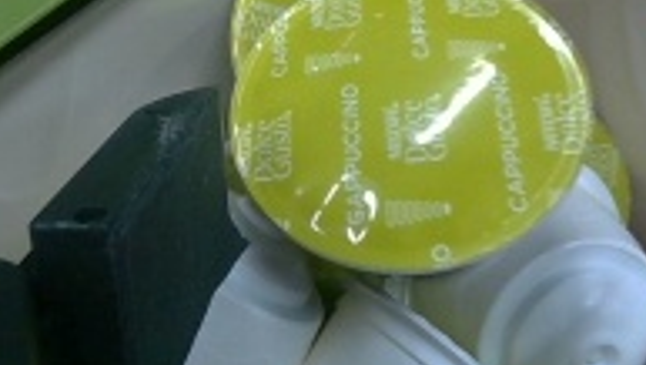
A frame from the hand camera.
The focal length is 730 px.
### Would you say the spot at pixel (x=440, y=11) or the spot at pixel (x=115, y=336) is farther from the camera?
the spot at pixel (x=440, y=11)

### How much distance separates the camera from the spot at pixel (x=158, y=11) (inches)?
5.2 inches

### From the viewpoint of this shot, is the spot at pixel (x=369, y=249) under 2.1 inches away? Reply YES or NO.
NO

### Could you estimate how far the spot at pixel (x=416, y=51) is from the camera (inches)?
4.3 inches

